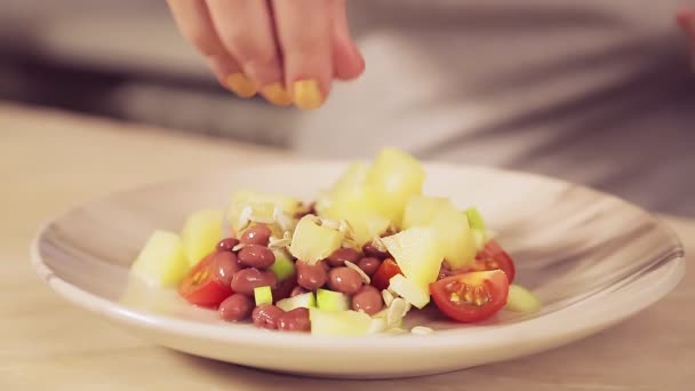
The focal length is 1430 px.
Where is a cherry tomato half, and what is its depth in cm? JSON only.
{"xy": [471, 295], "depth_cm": 51.6}
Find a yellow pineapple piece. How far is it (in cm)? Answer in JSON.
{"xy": [396, 181], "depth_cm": 59.3}
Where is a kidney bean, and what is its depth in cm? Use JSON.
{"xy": [252, 280], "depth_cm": 52.7}
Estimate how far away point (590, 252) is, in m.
0.594
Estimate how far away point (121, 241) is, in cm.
61.7
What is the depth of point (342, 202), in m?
0.574
